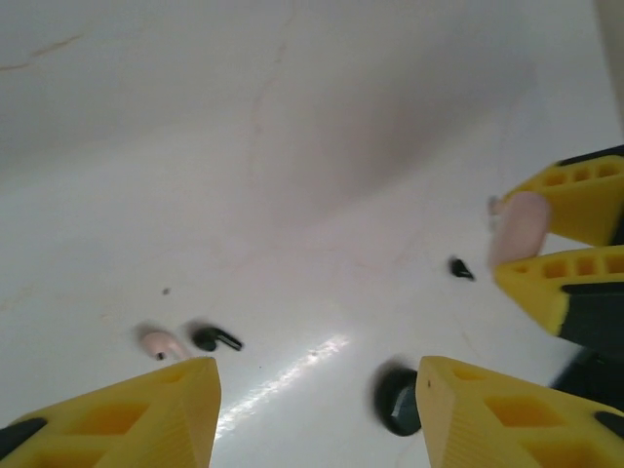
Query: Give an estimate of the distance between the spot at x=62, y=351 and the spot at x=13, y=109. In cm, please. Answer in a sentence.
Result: The Euclidean distance from the spot at x=62, y=351 to the spot at x=13, y=109 measures 12.2 cm.
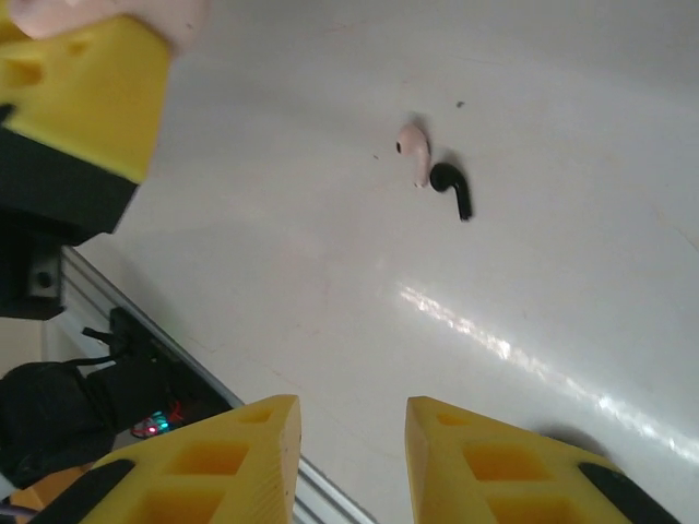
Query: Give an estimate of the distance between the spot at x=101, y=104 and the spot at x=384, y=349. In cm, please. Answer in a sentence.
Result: The Euclidean distance from the spot at x=101, y=104 to the spot at x=384, y=349 measures 20.8 cm.
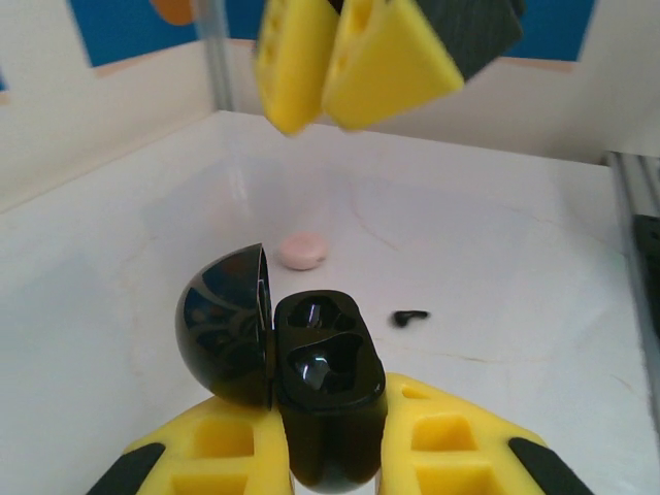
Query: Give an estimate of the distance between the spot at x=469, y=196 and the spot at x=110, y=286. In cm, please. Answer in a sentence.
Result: The Euclidean distance from the spot at x=469, y=196 to the spot at x=110, y=286 measures 42.7 cm.
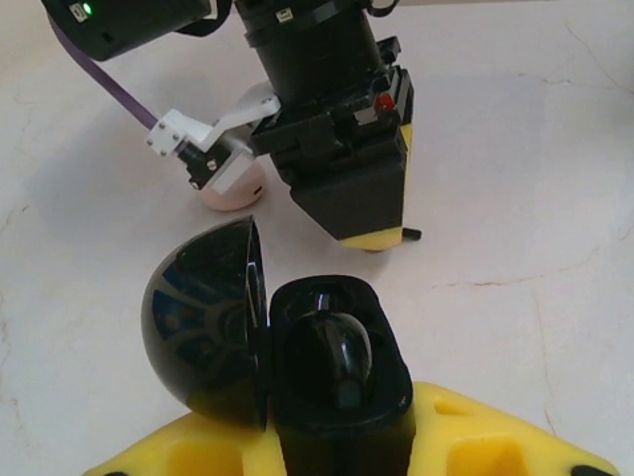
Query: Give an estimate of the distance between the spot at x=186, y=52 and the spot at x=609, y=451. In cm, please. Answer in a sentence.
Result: The Euclidean distance from the spot at x=186, y=52 to the spot at x=609, y=451 measures 57.9 cm.
